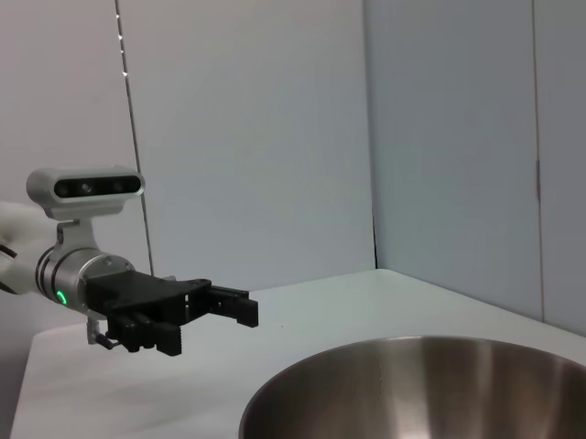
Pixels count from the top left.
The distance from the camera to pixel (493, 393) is 38.1 centimeters.
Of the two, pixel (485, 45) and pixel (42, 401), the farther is pixel (485, 45).
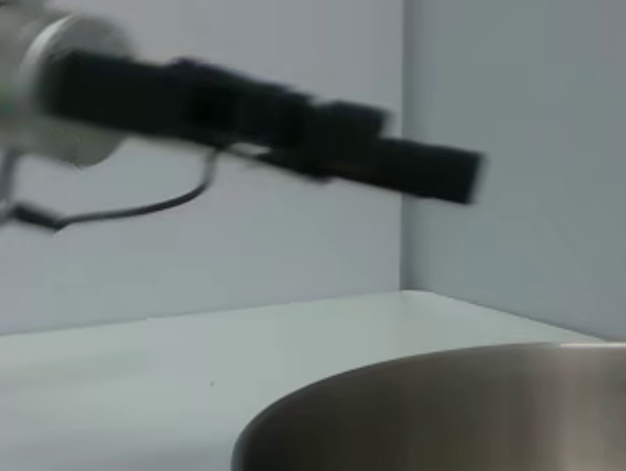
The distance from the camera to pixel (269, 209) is 95.3 centimeters.
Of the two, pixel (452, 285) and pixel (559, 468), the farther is pixel (452, 285).
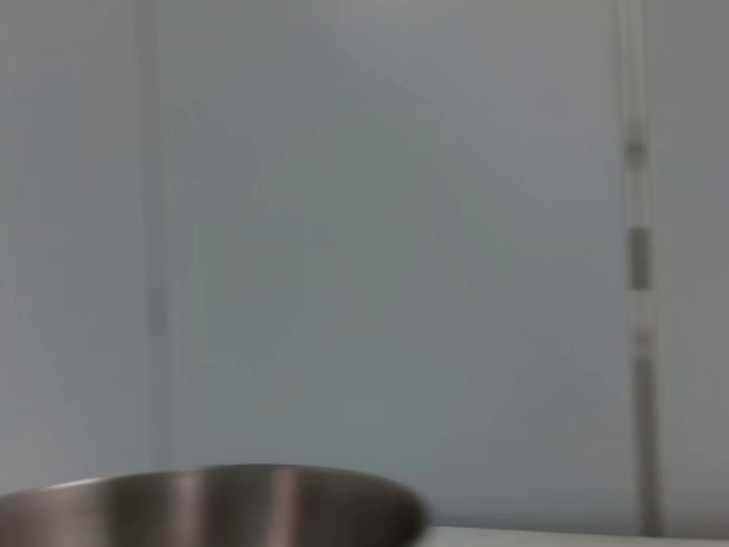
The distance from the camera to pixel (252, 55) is 67.3 centimeters.
